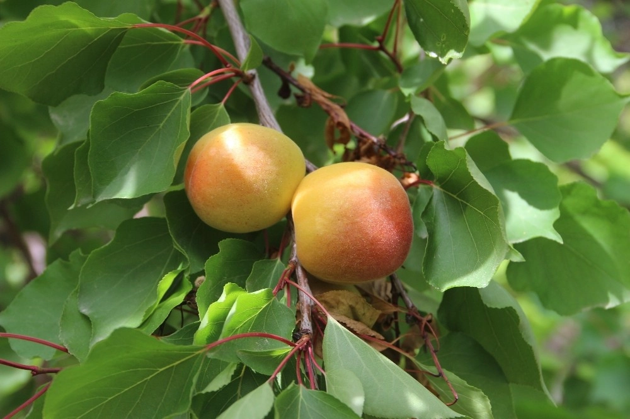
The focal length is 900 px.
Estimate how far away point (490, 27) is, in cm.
41.9
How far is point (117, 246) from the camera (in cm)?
36.0
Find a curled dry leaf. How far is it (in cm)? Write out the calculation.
Position in the image: (330, 109)
Edge pixels: (300, 74), (347, 143)
Size in pixels = √((347 - 300)² + (143 - 74)²) = 83 px
Actual size ≈ 3.6 cm
Distance from the camera = focal length · actual size / size in pixels = 900 · 3.6 / 83 = 39.0 cm
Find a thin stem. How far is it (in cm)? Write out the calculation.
Position in the image: (191, 36)
Edge pixels: (137, 23), (239, 63)
Size in pixels = √((239 - 137)² + (63 - 23)²) = 110 px
Actual size ≈ 4.4 cm
Distance from the camera = focal length · actual size / size in pixels = 900 · 4.4 / 110 = 36.0 cm
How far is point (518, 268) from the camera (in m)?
0.41
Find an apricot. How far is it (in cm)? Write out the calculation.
Position in the image: (351, 223)
Edge pixels: (317, 170), (385, 275)
Size in pixels = √((385 - 317)² + (275 - 170)²) = 125 px
Actual size ≈ 4.4 cm
Distance from the camera = focal length · actual size / size in pixels = 900 · 4.4 / 125 = 31.7 cm
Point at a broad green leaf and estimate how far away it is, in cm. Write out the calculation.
Position in the image: (461, 223)
Edge pixels: (455, 149), (467, 285)
Size in pixels = √((467 - 455)² + (285 - 149)²) = 137 px
Actual size ≈ 4.9 cm
Distance from the camera = focal length · actual size / size in pixels = 900 · 4.9 / 137 = 32.2 cm
